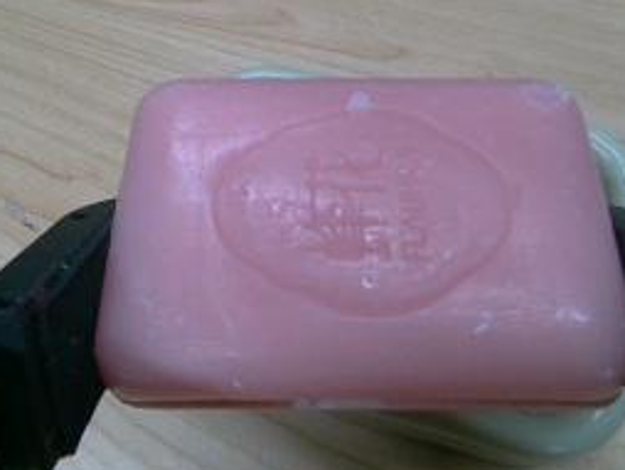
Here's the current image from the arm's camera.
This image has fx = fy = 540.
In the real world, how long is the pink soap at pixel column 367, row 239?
2.8 in

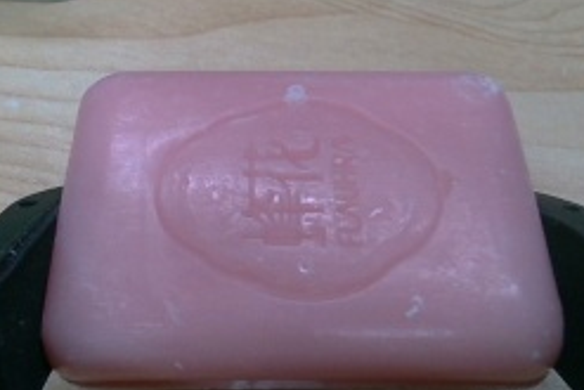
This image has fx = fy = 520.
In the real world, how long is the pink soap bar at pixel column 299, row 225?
2.7 in

